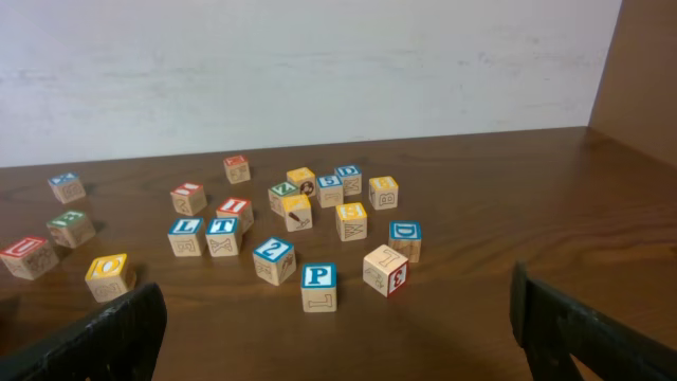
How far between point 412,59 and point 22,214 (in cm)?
61.4

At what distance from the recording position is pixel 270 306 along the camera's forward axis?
0.311 m

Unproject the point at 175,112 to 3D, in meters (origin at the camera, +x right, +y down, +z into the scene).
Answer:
(-0.267, -0.127, 0.570)

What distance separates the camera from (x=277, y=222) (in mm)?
420

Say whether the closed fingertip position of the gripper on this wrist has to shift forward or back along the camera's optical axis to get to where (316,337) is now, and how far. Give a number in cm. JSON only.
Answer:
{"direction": "forward", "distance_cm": 18.7}

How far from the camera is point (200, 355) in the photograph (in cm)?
27.0

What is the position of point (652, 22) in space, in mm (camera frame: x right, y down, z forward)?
(491, -258, 529)

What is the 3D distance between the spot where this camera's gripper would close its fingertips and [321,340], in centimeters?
20.4

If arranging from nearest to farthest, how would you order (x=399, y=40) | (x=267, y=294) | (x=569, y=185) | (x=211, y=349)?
1. (x=211, y=349)
2. (x=267, y=294)
3. (x=569, y=185)
4. (x=399, y=40)

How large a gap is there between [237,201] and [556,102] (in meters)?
0.603

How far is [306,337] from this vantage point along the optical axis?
0.282m

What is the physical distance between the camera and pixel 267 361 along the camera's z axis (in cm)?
26.5

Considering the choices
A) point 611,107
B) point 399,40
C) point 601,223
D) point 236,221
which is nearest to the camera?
point 236,221

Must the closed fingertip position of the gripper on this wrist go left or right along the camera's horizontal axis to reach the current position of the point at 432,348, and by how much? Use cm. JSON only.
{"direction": "right", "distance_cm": 7.6}

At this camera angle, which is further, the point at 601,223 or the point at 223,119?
the point at 223,119

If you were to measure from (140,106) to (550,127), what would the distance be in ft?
2.437

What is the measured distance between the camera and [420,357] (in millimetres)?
263

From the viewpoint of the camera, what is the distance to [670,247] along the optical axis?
0.359 m

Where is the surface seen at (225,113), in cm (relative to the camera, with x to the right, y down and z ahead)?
(-18.5, -12.8, 58.0)

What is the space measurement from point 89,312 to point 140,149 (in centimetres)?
35.5

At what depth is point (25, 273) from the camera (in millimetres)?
343

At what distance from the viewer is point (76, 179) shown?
0.478 metres

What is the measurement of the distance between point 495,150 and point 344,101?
270 millimetres

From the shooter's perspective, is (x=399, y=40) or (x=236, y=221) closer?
(x=236, y=221)

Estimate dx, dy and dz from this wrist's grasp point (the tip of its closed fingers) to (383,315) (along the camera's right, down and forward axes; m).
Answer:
(0.042, 0.075, 0.202)

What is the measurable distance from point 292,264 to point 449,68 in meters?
0.440
